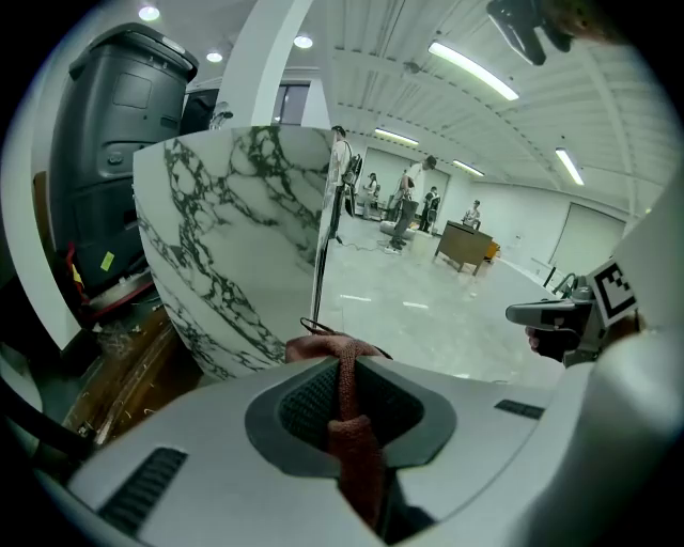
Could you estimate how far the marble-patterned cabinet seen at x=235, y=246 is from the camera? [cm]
24.9 cm
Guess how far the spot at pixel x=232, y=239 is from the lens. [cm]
24.3 cm
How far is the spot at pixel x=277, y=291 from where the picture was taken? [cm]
29.5 cm
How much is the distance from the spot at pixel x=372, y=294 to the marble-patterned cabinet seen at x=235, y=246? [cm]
116.6 cm
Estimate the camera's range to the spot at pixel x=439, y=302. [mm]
1403 mm
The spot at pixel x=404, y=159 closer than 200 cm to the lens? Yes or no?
No
